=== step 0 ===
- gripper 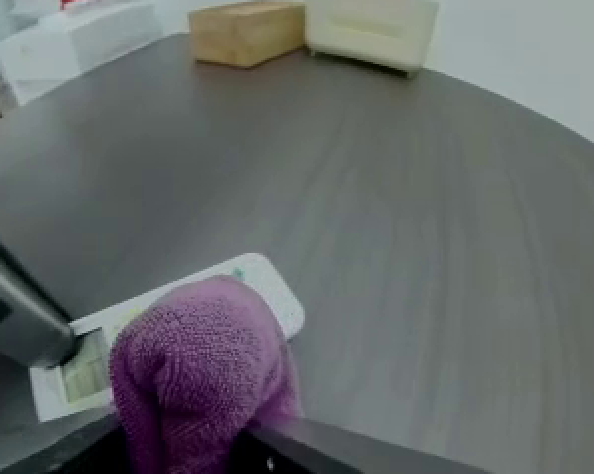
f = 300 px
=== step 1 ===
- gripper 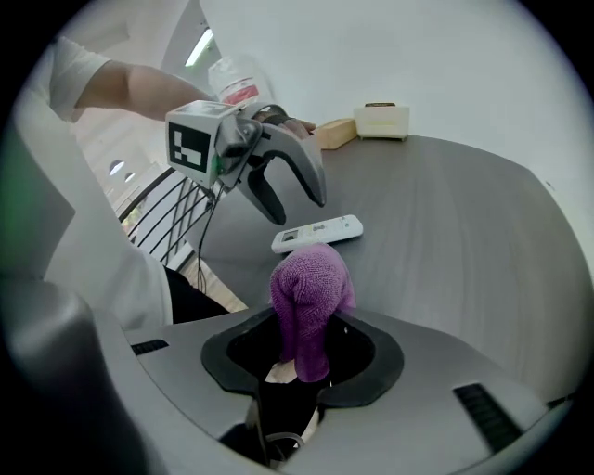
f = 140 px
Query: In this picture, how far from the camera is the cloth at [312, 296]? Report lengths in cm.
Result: 7.9
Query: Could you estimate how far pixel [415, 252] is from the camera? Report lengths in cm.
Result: 16.0
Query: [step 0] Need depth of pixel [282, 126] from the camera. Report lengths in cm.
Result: 31.9
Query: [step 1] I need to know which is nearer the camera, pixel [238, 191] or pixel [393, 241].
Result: pixel [393, 241]
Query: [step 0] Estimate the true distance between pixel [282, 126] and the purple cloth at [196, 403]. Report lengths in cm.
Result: 29.7
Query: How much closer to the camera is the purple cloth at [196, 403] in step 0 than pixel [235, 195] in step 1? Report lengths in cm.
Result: 39.5
